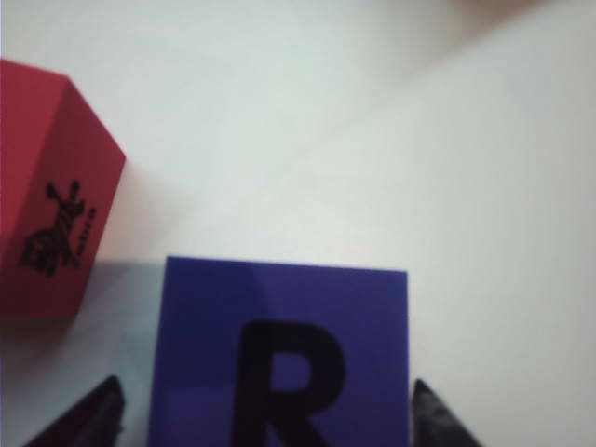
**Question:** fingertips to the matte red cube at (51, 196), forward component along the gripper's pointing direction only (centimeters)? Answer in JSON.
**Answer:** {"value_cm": 1.9}

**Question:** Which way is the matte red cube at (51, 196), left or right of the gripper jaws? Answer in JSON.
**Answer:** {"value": "left"}

